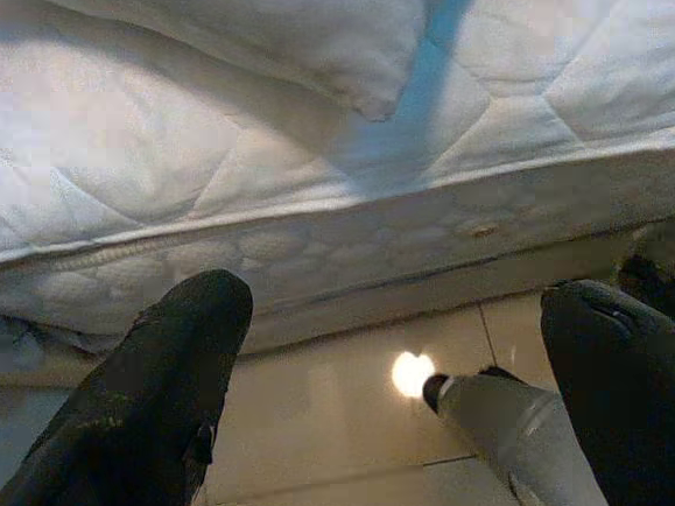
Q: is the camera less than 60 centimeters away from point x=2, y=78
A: yes
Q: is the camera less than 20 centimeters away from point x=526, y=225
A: no
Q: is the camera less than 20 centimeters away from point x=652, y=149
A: no
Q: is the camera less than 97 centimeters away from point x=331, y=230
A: yes
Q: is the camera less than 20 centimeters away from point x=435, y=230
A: no
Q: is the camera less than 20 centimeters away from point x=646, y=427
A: yes
